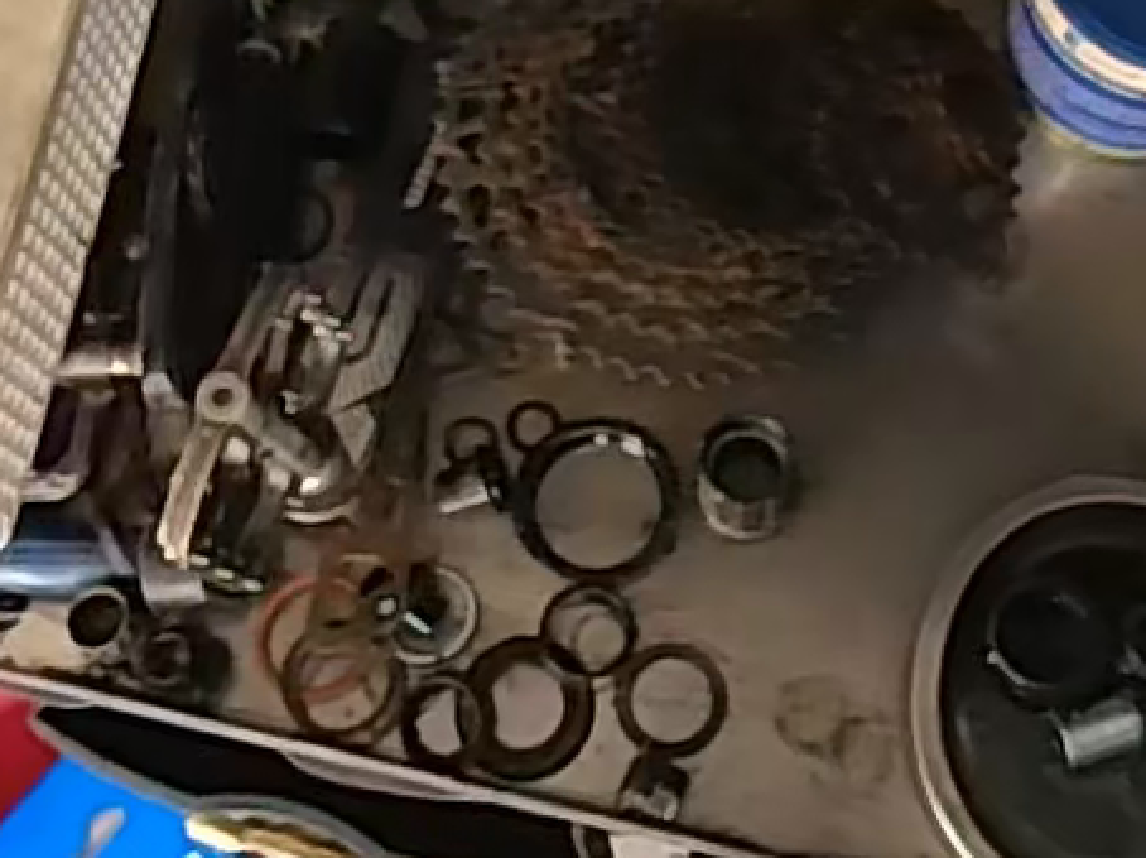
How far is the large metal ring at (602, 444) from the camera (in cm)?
58.8
